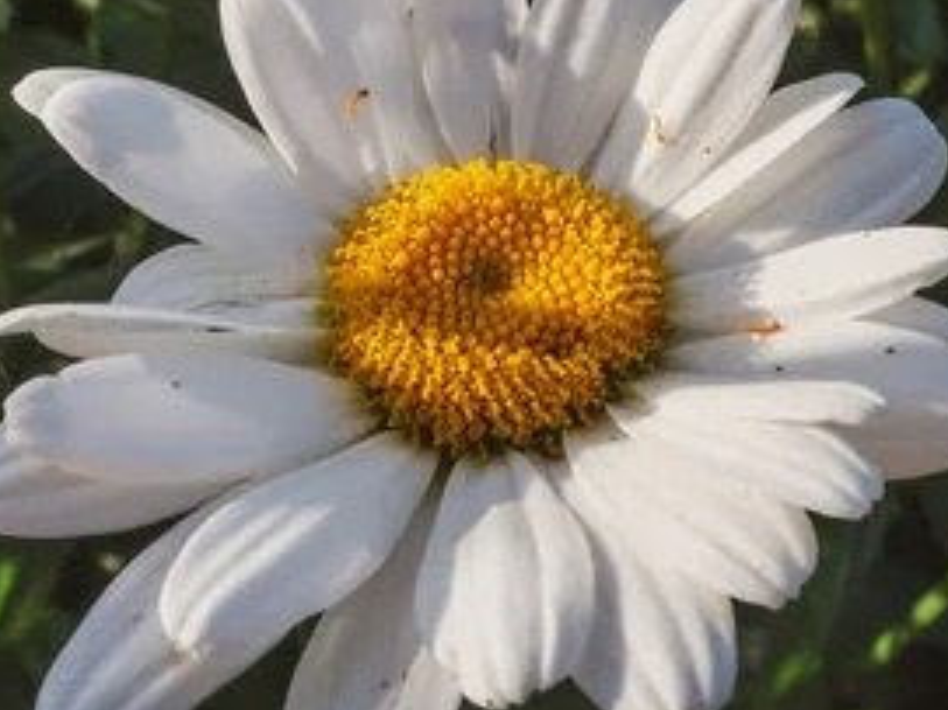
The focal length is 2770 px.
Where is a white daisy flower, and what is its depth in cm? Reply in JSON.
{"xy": [474, 341], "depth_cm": 19.0}
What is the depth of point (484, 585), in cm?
17.5
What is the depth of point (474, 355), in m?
0.19
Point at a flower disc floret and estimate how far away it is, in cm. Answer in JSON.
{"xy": [494, 306], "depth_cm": 19.0}
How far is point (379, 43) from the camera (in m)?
0.20
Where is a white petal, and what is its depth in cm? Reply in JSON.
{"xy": [183, 417], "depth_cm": 17.7}
